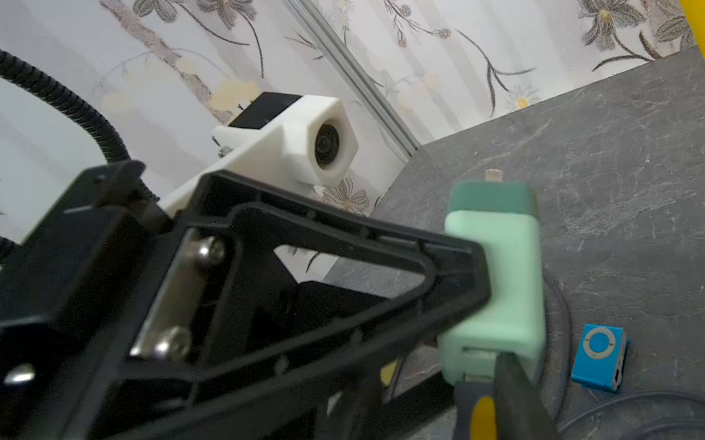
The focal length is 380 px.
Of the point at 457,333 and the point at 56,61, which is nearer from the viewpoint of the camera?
the point at 457,333

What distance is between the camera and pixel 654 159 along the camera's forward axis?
31.5 centimetres

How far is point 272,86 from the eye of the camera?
0.76m

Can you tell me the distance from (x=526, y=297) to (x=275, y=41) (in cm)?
79.1

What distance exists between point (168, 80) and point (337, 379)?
0.71 metres

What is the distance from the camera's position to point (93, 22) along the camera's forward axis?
634 millimetres

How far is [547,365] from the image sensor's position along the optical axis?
278mm

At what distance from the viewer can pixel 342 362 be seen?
0.269ft

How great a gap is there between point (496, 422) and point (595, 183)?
14.40 inches

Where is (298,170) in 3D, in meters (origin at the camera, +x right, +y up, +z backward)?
(-0.021, 0.020, -0.167)

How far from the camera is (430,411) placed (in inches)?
4.84

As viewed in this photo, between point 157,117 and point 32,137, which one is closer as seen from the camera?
point 32,137

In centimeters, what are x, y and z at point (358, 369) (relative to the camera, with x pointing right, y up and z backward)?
(0.2, -2.8, -8.3)

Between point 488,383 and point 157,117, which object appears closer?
point 488,383

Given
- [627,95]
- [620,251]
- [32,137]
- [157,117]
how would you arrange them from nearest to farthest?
[620,251], [627,95], [32,137], [157,117]

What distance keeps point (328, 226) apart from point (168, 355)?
4.1cm

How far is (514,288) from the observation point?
0.281 feet

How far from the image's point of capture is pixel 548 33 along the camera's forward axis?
515 mm

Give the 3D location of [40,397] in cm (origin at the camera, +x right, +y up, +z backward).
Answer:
(-5.5, -2.9, -8.8)

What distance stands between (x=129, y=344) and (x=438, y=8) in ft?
2.18

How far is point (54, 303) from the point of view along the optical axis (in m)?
0.09

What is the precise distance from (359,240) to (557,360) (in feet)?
0.82

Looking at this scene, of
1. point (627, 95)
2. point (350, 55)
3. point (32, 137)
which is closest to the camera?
point (627, 95)
